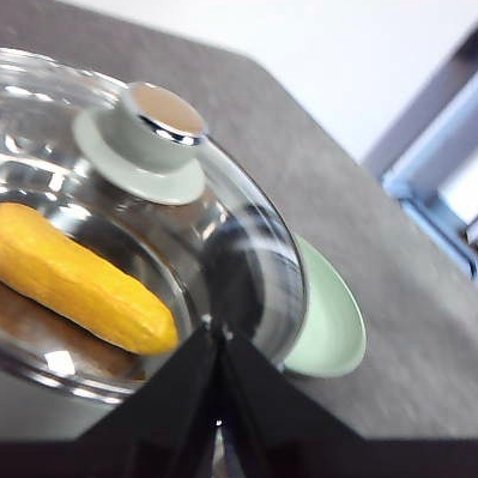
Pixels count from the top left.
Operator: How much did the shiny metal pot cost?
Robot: I can't tell the pot's price from a photo.
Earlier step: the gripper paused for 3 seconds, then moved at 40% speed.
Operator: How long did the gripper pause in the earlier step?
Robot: 3 seconds
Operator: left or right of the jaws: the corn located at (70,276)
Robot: left
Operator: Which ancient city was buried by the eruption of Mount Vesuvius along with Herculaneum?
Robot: Pompeii
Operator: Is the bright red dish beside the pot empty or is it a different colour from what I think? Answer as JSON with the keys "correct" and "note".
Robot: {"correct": false, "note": "The dish beside the pot is pale green, not bright red."}
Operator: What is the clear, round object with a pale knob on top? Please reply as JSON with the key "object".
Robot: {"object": "glass lid"}
